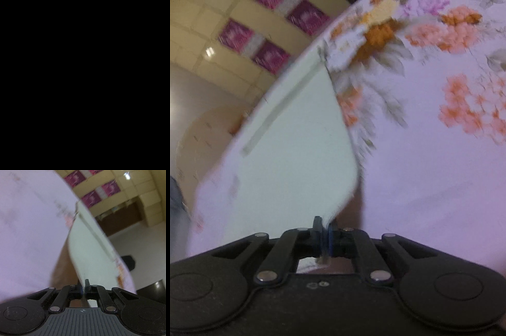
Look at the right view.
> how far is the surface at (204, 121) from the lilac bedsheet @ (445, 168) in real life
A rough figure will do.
Approximately 242 centimetres.
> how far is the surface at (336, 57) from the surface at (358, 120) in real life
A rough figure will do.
Approximately 21 centimetres.
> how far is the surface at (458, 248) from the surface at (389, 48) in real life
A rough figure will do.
Approximately 25 centimetres.
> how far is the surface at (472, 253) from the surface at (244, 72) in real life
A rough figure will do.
Approximately 310 centimetres.
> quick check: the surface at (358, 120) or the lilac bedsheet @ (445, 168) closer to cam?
Looks like the lilac bedsheet @ (445, 168).
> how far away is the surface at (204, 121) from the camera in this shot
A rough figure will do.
About 183 centimetres from the camera.
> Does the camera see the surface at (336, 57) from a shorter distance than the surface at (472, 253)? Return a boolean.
False
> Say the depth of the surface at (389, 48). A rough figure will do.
I'd say 22 centimetres.
